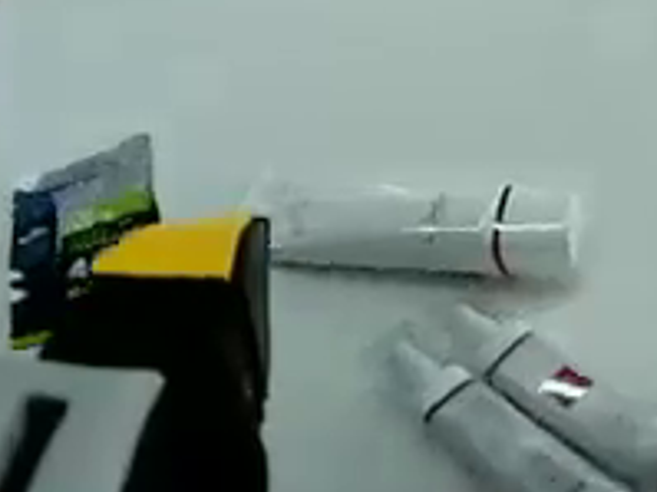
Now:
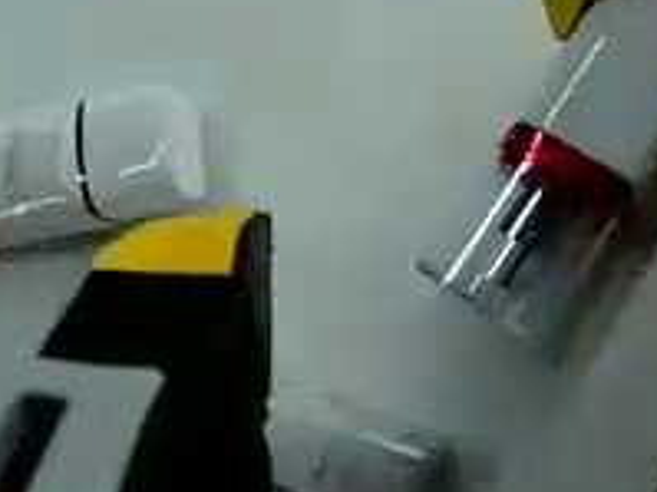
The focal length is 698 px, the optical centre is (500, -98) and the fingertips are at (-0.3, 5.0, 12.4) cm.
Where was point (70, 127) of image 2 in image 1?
[496, 199]
